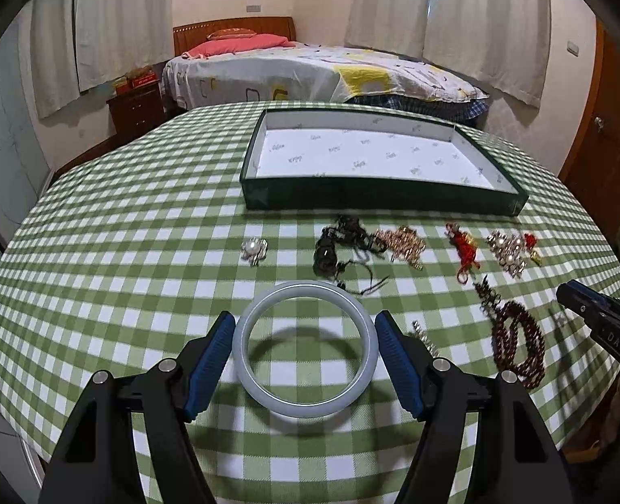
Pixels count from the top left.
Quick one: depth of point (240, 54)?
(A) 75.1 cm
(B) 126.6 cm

B

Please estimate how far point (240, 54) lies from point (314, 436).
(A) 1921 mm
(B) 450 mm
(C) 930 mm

A

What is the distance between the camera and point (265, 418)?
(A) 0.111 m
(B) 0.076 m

A

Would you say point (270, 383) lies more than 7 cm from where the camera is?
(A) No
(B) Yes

B

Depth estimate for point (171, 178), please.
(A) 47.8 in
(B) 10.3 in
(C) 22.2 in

B

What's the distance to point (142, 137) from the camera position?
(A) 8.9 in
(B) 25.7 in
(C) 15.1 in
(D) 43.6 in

C

